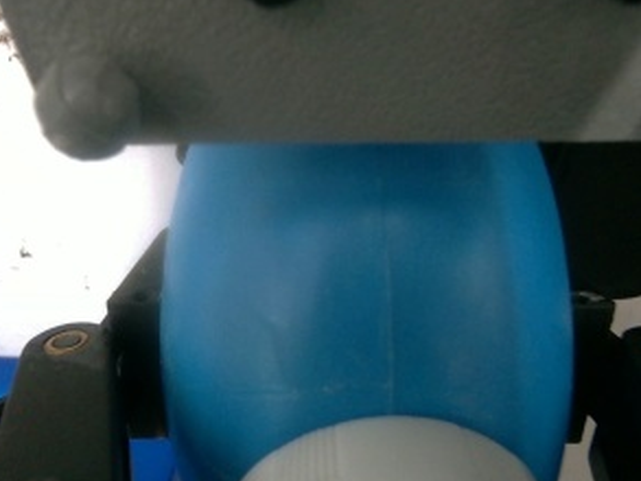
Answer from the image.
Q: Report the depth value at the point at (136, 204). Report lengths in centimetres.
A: 26.6 centimetres
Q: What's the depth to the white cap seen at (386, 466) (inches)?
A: 2.1 inches
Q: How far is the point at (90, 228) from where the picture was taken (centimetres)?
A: 27.2 centimetres
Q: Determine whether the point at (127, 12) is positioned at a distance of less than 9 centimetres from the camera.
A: yes
